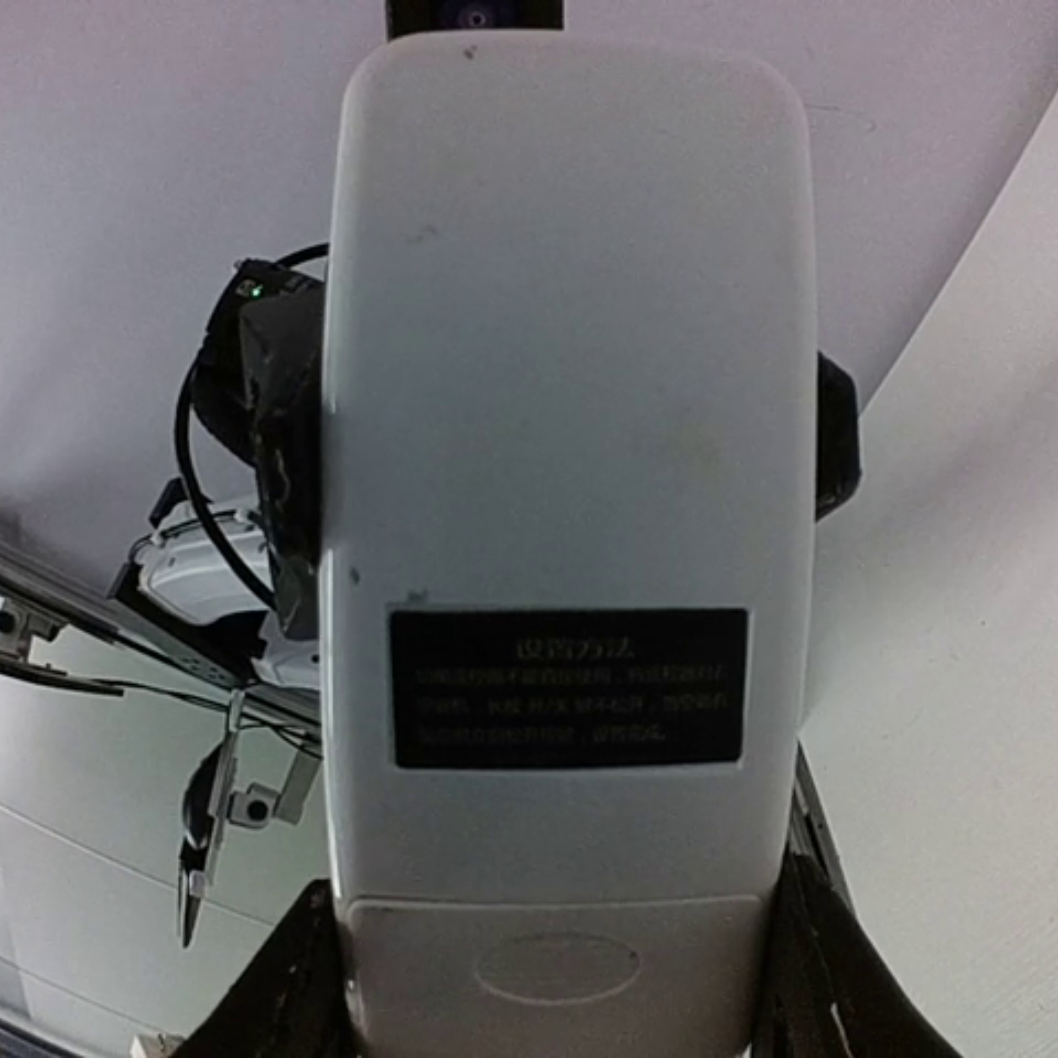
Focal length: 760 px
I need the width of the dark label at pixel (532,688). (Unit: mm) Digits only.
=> 17
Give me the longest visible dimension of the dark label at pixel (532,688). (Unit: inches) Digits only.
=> 1.5
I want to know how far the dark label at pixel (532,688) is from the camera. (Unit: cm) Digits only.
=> 7.7
